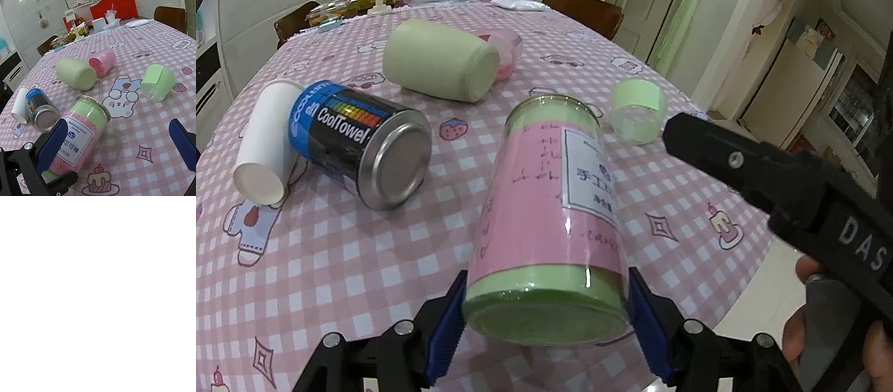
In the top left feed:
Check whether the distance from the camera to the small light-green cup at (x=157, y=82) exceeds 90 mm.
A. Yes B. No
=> A
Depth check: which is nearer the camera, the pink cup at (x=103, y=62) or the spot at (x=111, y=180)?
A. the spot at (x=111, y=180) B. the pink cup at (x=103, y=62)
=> A
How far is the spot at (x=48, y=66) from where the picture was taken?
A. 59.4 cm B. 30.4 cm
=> A
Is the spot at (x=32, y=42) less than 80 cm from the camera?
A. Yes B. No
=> B
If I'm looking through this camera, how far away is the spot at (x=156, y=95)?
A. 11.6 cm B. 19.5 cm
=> B
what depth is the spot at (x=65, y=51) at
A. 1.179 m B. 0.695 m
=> B
